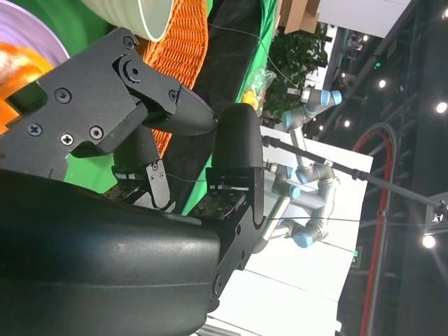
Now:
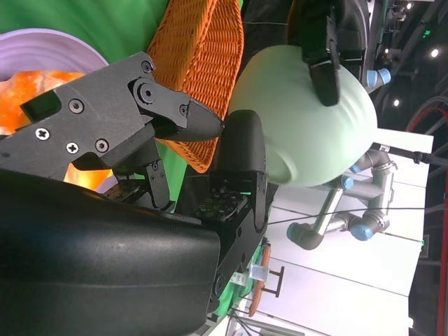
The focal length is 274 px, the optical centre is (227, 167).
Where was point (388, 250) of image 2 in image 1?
[325, 258]
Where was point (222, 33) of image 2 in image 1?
[187, 33]
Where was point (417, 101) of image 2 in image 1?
[364, 125]
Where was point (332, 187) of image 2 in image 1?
[281, 195]
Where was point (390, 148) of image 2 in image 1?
[333, 163]
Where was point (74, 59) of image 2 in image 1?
[24, 32]
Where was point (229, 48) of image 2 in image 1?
[192, 48]
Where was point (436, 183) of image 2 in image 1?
[372, 200]
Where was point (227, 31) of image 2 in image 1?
[193, 31]
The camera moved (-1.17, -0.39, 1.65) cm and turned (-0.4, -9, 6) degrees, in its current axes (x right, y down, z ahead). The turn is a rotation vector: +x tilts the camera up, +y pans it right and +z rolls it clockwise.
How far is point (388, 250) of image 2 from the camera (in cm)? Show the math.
In image 1: (325, 258)
Lens distortion: small
Corrected for the turn = (325, 258) rotated by (0.4, 9, -6) degrees = (386, 249)
Shift in x = 386 − 388 = -2 px, too small to triangulate
Depth by eye ≈ 178.2 cm
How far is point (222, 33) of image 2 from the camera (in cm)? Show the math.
In image 1: (187, 33)
Lens distortion: small
Corrected for the turn = (187, 33) rotated by (0.4, 9, -6) degrees = (216, 35)
Shift in x = 216 − 222 = -6 px, too small to triangulate
Depth by eye ≈ 51.4 cm
